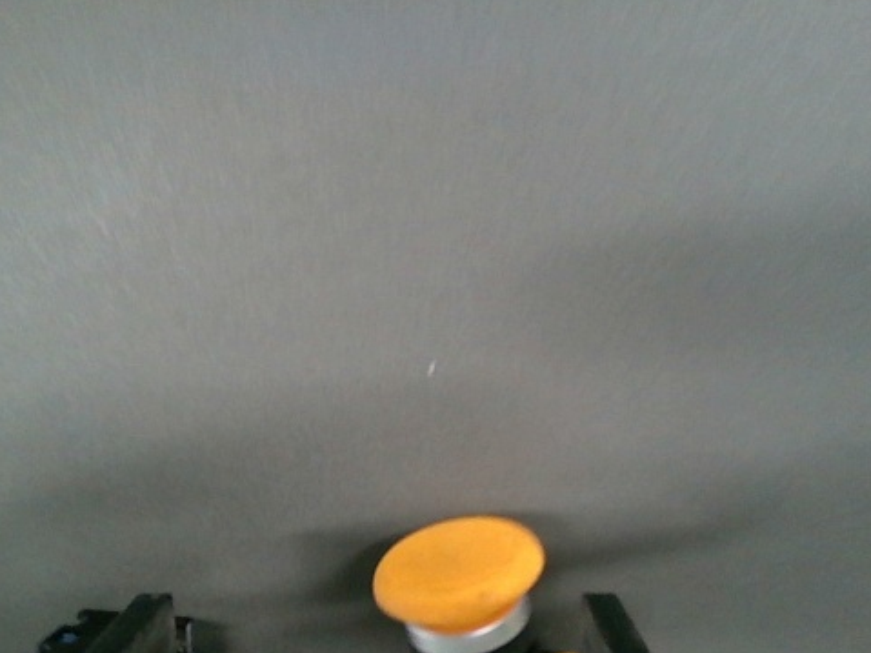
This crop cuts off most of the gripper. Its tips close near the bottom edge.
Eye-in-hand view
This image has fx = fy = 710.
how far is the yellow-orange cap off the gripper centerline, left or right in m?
0.021 m to the right
